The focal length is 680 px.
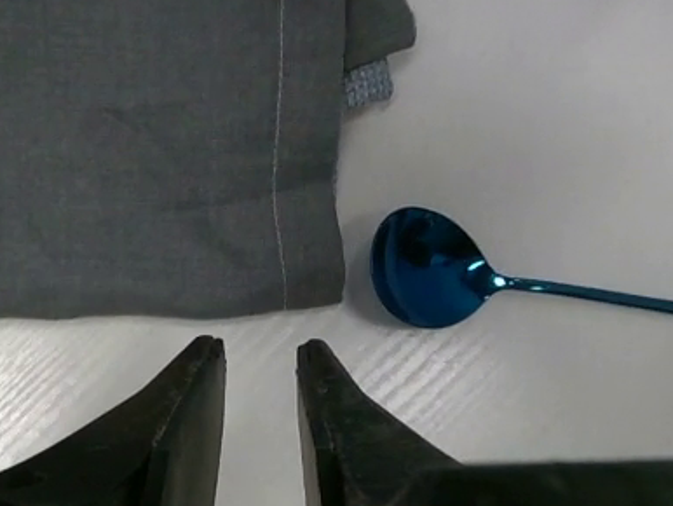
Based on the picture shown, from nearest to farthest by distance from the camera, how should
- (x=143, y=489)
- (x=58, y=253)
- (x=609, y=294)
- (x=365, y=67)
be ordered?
(x=143, y=489)
(x=58, y=253)
(x=365, y=67)
(x=609, y=294)

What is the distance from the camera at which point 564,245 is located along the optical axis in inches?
10.03

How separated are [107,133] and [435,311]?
121 mm

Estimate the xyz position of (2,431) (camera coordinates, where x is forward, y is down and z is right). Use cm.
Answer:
(19.5, 5.3, -10.0)

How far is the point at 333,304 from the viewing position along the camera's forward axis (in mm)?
227

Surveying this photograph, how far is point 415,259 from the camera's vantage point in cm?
22.7

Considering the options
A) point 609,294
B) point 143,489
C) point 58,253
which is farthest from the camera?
point 609,294

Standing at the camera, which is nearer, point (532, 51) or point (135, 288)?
point (135, 288)

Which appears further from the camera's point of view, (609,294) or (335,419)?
(609,294)

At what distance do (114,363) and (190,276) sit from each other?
0.04 m

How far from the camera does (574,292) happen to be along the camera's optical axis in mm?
252

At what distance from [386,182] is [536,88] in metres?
0.07

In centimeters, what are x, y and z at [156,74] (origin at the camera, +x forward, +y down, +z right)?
(21.5, -5.7, -5.8)

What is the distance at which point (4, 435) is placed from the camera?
19.5 cm

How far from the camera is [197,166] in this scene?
22.0 cm

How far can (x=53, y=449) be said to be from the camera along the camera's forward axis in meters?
0.09

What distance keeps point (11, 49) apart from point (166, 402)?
0.15 metres

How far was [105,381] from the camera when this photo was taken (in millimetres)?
205

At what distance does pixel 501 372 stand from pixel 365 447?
164 millimetres

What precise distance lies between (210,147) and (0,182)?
2.60 inches

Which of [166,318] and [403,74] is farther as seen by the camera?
[403,74]

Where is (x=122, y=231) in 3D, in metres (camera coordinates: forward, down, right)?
(0.212, -0.007, -0.068)

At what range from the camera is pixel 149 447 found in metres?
0.09
